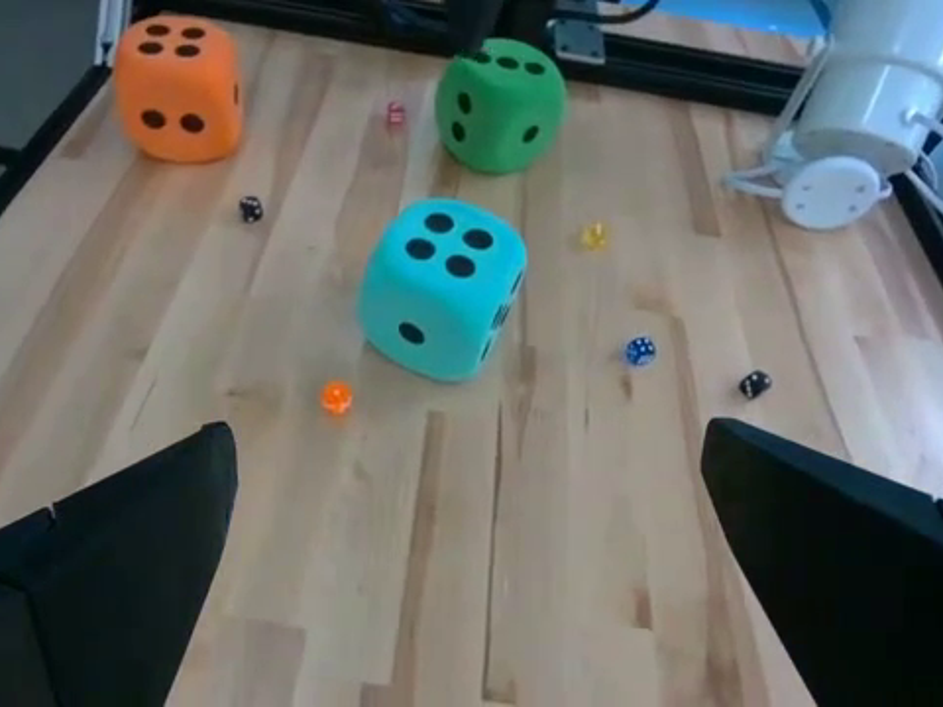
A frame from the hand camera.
Q: If rows were numbered upward starting from the bottom edge, which of the green die at (x=501, y=87) or the teal die at (x=444, y=268) would be in a lower-numbered row?
A: the teal die
Q: Reading the photo row by row from the bottom, which of the teal die at (x=444, y=268) or the green die at (x=501, y=87) would you reach first?
A: the teal die
